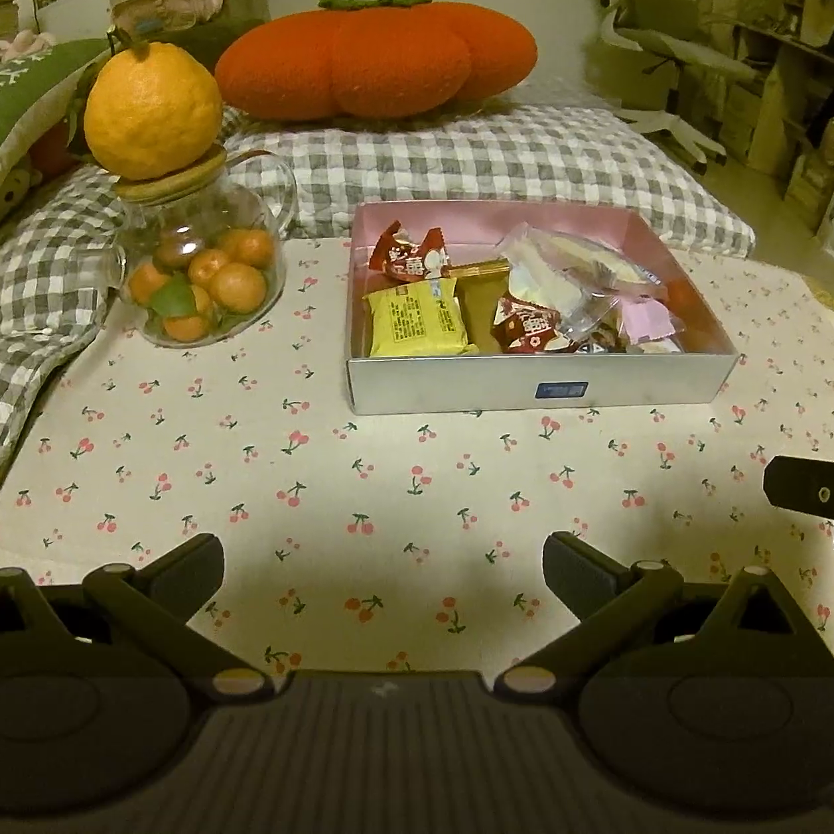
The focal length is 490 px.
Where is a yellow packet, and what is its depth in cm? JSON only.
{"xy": [416, 320], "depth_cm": 28.2}
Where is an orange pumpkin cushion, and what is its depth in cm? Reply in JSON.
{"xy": [377, 55], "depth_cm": 35.0}
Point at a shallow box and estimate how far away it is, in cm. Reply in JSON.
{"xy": [539, 387], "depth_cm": 27.5}
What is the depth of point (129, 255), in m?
0.303
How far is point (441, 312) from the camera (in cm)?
28.6
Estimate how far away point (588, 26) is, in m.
1.473
